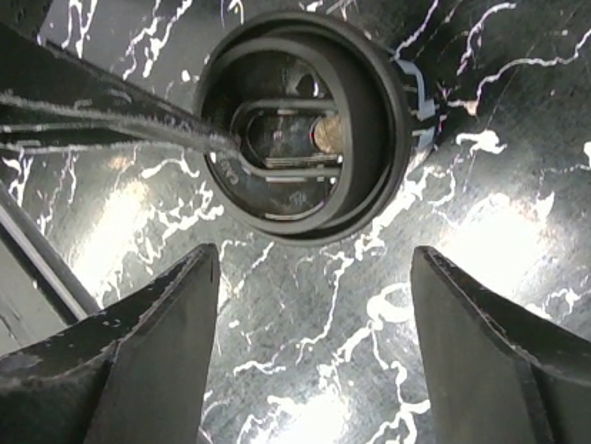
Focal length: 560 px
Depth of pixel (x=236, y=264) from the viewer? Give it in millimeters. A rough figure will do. 366
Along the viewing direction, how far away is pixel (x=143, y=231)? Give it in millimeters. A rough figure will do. 403
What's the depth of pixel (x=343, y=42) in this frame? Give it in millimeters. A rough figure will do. 187
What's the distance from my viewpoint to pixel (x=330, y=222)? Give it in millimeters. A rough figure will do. 202
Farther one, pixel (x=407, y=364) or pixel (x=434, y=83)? pixel (x=407, y=364)
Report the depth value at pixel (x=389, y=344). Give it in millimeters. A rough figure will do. 321
